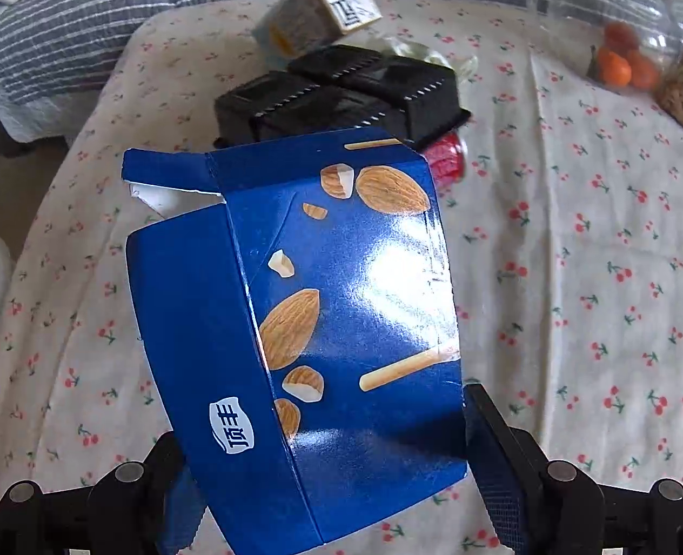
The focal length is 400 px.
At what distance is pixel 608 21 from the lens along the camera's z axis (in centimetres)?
23.8

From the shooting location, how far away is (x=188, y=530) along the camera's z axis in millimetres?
62

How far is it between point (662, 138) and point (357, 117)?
29.9 centimetres

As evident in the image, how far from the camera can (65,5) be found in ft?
1.316

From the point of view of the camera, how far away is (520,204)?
244 mm

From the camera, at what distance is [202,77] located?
32.5 centimetres

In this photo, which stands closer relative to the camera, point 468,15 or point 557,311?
point 557,311

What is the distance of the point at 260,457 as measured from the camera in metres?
0.071

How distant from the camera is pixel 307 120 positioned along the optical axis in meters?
0.176

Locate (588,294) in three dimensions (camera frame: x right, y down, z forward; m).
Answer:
(0.151, 0.010, 0.214)

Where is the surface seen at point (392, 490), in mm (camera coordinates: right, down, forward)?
(11, 46, 79)

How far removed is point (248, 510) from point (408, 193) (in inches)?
2.82

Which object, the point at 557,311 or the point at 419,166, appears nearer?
the point at 419,166

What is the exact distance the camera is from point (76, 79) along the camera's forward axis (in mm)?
518

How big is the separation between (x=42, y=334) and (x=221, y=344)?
0.876 feet

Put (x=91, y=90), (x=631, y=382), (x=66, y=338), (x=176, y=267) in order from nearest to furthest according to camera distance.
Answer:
1. (x=176, y=267)
2. (x=631, y=382)
3. (x=66, y=338)
4. (x=91, y=90)

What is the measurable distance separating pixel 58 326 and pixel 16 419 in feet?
0.270

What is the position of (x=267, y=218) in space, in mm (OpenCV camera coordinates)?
(-13, -10, 69)

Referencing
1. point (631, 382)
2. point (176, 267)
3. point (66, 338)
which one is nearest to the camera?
point (176, 267)

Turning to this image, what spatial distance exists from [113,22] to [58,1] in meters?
0.150

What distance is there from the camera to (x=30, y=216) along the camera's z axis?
716 millimetres

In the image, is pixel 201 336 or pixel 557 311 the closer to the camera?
pixel 201 336

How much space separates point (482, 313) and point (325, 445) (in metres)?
0.171
